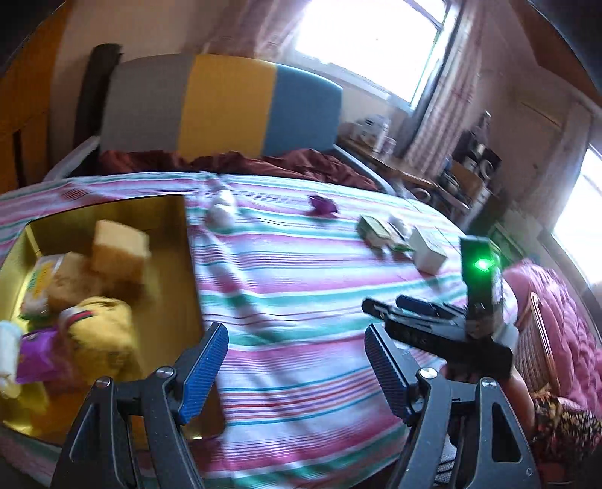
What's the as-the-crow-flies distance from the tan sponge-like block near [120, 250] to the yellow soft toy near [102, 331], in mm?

99 mm

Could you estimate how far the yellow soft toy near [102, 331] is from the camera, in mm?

116 mm

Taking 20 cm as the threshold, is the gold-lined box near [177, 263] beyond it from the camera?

Yep

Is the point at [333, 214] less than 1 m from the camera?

Yep

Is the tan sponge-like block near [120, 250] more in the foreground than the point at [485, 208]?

Yep

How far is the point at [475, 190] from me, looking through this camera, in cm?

167.5 cm

